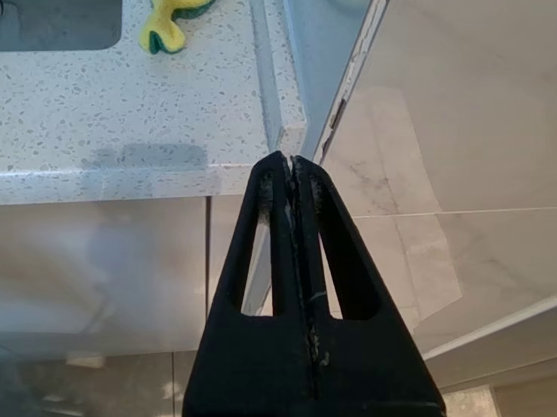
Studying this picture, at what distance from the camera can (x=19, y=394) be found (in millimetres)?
925

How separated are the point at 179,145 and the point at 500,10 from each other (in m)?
0.183

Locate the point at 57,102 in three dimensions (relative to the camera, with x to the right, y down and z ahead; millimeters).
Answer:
(-140, -67, 294)

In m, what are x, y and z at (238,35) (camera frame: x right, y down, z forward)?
(-0.029, -0.125, 0.340)

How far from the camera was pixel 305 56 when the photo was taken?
0.917ft

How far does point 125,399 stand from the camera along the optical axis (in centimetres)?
97.4

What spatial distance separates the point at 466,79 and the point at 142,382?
94.9 cm

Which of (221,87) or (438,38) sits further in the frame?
(221,87)

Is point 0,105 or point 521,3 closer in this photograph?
point 521,3

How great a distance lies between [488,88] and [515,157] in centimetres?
7.7

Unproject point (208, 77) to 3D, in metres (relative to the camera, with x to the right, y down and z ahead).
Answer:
(-0.047, -0.088, 0.319)

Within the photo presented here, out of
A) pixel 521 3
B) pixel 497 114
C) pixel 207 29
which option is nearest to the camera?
pixel 521 3

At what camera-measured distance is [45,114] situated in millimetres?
288

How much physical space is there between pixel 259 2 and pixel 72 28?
0.387m

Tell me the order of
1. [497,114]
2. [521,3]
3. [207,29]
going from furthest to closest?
1. [207,29]
2. [497,114]
3. [521,3]

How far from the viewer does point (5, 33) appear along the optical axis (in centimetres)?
58.8

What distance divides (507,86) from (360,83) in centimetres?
7.0

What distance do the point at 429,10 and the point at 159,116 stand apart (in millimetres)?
177

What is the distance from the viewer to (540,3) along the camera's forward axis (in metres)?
0.185

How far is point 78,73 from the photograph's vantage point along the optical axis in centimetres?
30.7

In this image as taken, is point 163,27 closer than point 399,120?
No

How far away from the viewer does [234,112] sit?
0.308 m

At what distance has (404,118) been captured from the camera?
0.795 ft
